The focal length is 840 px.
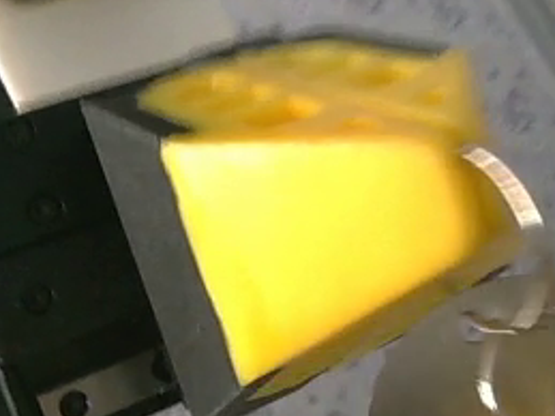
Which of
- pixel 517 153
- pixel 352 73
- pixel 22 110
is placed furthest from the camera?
pixel 517 153

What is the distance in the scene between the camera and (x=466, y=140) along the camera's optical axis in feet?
0.321

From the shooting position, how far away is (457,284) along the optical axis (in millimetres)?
107

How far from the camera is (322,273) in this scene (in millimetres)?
104

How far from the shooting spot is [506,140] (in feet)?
2.842

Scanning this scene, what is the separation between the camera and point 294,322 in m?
0.106

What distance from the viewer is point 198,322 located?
121 millimetres

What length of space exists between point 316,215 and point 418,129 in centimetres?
1.6

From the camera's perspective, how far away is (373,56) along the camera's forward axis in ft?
0.449

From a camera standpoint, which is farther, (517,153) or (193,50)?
(517,153)

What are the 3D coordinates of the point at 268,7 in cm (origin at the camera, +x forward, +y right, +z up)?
(78.0, -0.9, 18.3)

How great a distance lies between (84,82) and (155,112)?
44 mm

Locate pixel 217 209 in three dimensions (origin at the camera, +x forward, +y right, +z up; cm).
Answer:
(10.8, -0.8, 0.0)

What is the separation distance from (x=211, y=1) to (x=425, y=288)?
9.5cm

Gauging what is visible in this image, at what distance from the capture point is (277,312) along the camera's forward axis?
0.351 ft

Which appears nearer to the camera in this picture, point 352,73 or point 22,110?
point 352,73

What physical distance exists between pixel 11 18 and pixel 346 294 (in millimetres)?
91
